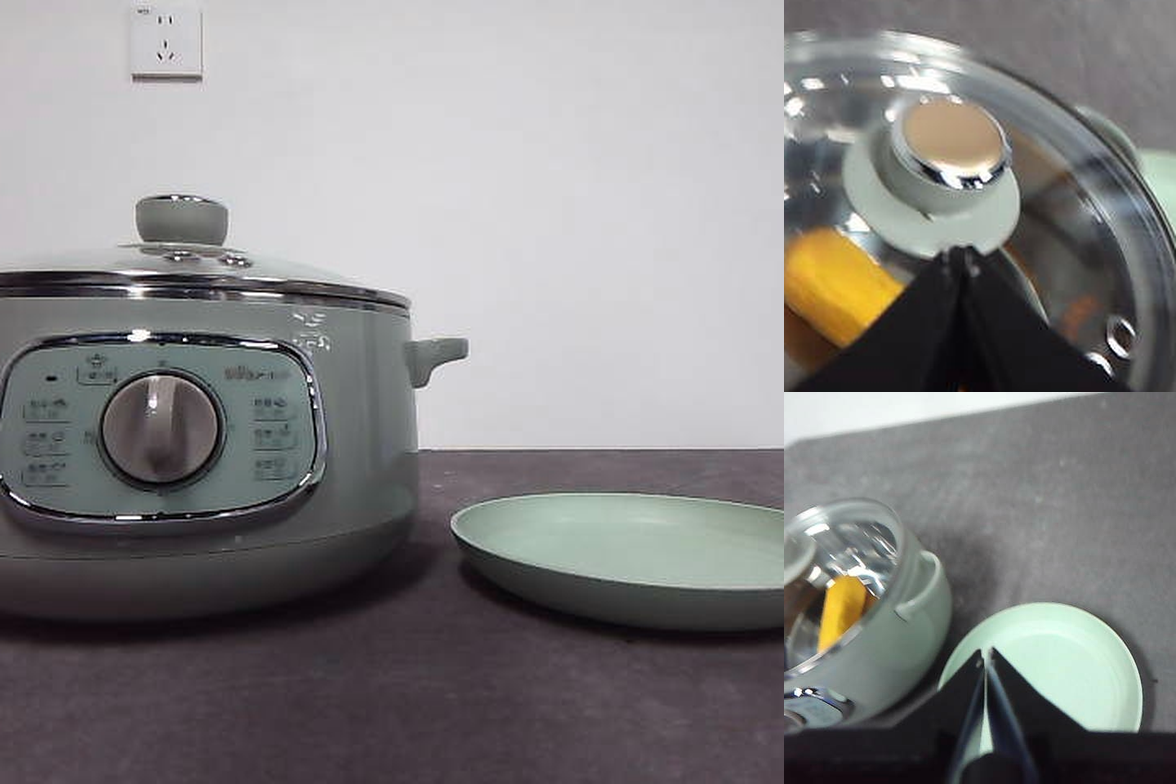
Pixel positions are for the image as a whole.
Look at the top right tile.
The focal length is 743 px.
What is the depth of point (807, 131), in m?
0.35
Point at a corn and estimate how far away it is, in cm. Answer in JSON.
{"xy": [840, 286], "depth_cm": 30.6}
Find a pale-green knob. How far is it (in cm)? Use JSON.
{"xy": [944, 156], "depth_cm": 26.7}
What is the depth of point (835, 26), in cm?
60.5
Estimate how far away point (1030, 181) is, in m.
0.40
